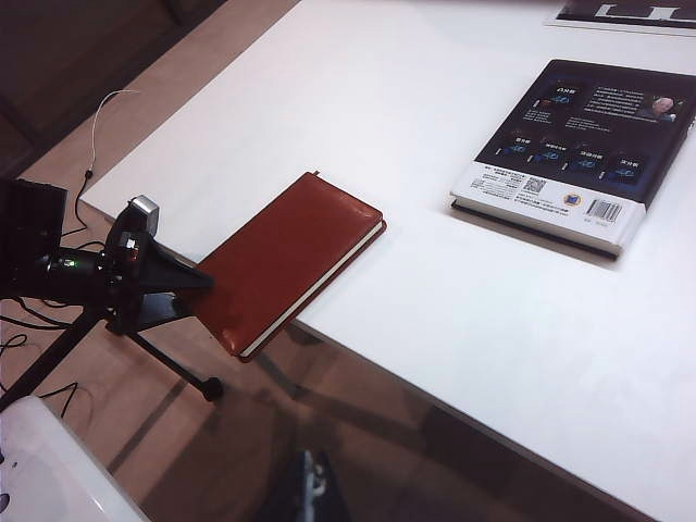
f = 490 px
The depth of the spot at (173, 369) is 1.38 m.
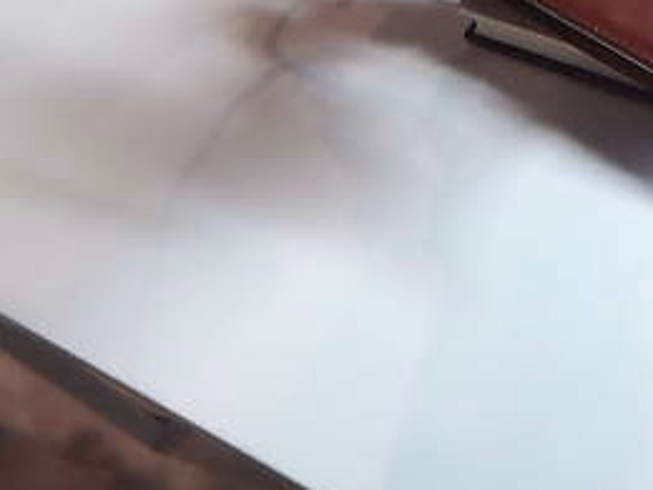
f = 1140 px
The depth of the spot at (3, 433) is 1.39 m.
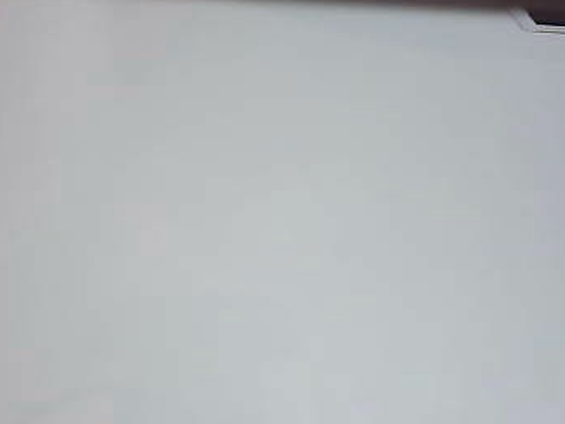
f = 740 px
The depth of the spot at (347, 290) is 0.34 m.
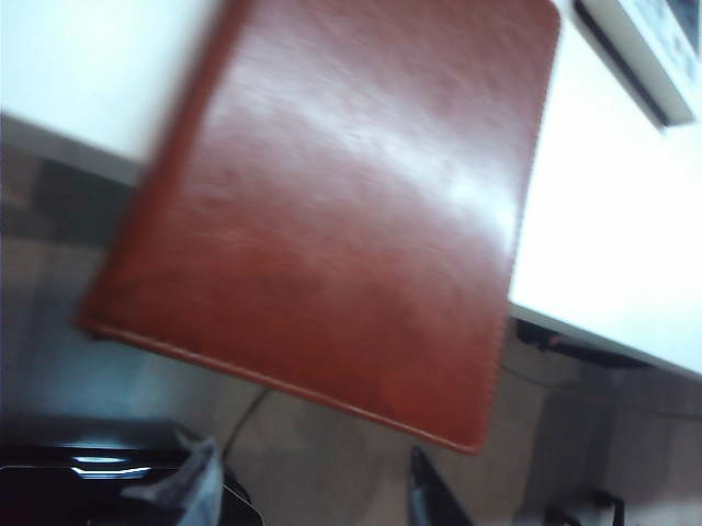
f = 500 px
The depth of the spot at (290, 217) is 0.14 m.
